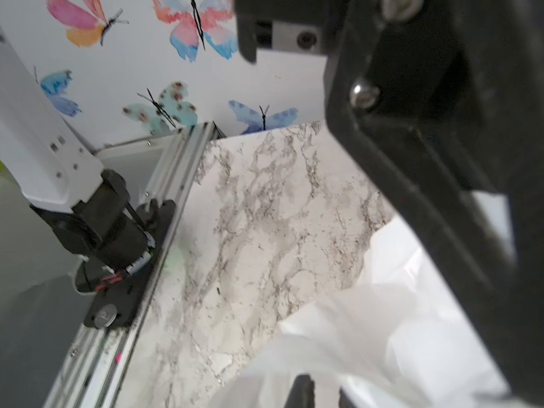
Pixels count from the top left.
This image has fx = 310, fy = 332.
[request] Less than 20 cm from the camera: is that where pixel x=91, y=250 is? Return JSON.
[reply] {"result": false}
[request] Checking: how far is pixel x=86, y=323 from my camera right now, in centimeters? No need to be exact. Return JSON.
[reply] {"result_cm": 45}
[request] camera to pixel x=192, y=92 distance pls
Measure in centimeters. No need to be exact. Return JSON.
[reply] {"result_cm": 65}
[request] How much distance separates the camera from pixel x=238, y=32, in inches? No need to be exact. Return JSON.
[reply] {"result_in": 3}
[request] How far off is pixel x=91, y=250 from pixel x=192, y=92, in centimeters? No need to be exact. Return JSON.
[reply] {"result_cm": 35}
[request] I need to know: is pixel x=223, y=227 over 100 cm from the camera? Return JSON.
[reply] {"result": false}
